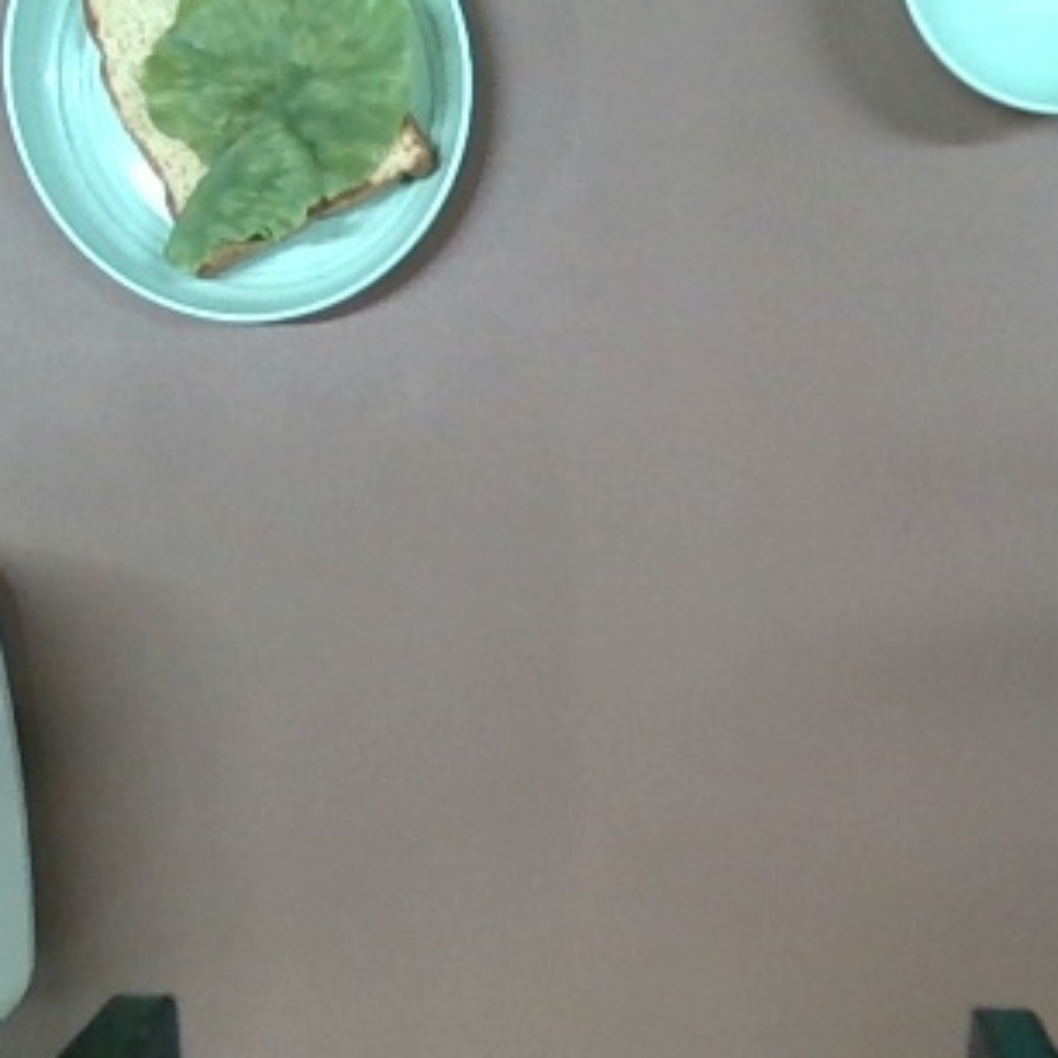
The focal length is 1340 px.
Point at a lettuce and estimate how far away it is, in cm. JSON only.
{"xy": [277, 70], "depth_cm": 55.1}
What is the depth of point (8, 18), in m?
0.554
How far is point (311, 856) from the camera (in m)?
0.650
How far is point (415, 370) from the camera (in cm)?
60.2
